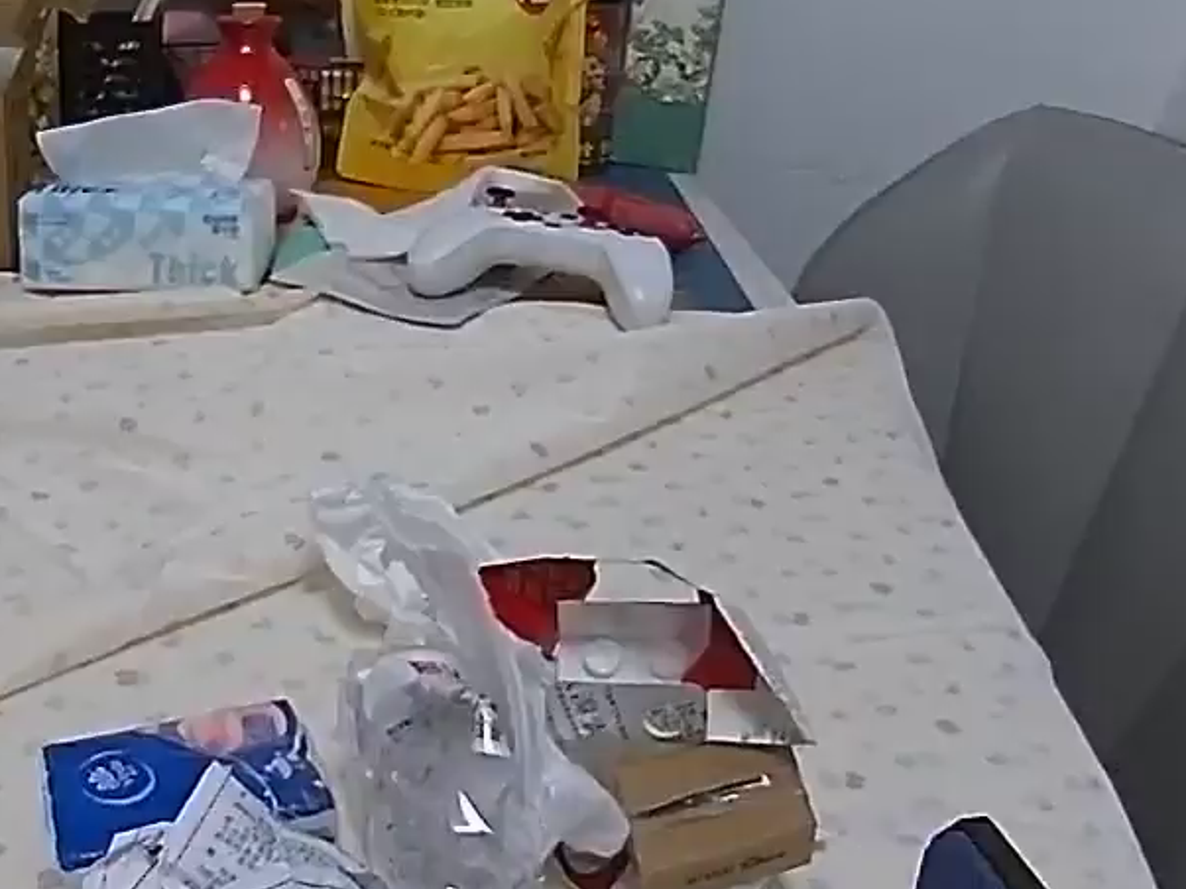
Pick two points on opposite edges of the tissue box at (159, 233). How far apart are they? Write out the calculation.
Real span ~ 14.9 cm
Endpoints: (18, 233), (274, 233)
Apparent span = 274 - 18 = 256 px
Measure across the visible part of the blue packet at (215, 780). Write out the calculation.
Real span ~ 7.3 cm
Endpoints: (46, 803), (315, 767)
Apparent span = sqrt((315 - 46)**2 + (803 - 767)**2) = 271 px
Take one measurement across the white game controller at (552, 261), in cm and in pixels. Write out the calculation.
Real span ~ 15.2 cm
Endpoints: (412, 239), (671, 280)
Apparent span = sqrt((671 - 412)**2 + (280 - 239)**2) = 262 px
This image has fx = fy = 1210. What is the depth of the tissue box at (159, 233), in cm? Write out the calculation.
Distance = focal length * real span / apparent span = 1210 * 14.9 / 256 = 70.4 cm
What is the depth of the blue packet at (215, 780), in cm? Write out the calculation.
Distance = focal length * real span / apparent span = 1210 * 7.3 / 271 = 32.6 cm
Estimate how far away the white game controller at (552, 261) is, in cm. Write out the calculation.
Distance = focal length * real span / apparent span = 1210 * 15.2 / 262 = 70.2 cm
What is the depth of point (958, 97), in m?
1.089
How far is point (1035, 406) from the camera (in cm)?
72.1
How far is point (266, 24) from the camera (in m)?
0.787
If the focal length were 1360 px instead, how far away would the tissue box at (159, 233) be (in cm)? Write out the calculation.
Distance = focal length * real span / apparent span = 1360 * 14.9 / 256 = 79.2 cm
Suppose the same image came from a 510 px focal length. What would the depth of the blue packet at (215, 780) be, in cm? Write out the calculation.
Distance = focal length * real span / apparent span = 510 * 7.3 / 271 = 13.7 cm
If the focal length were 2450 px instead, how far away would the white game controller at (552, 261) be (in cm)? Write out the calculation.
Distance = focal length * real span / apparent span = 2450 * 15.2 / 262 = 142.1 cm
